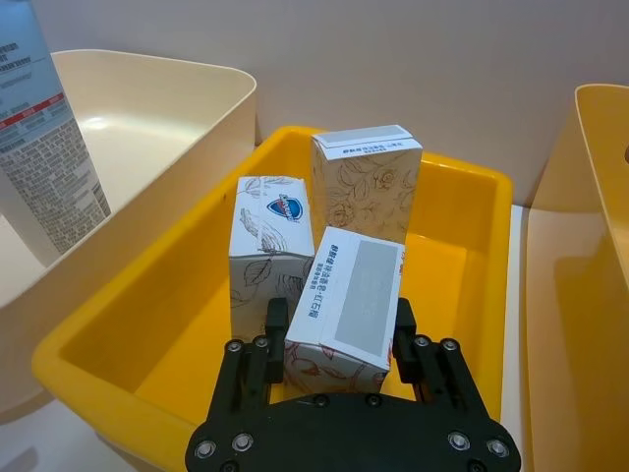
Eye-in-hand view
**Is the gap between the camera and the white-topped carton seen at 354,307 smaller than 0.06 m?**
no

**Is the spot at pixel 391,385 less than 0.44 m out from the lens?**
yes

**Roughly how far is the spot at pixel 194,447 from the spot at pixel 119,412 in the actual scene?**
about 0.05 m

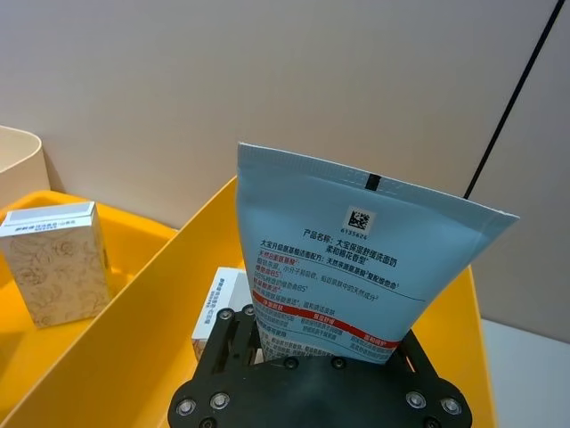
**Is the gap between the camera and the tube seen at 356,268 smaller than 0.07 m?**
no

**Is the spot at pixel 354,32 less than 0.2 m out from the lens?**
no

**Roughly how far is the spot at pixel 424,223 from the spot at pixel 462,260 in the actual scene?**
about 0.02 m

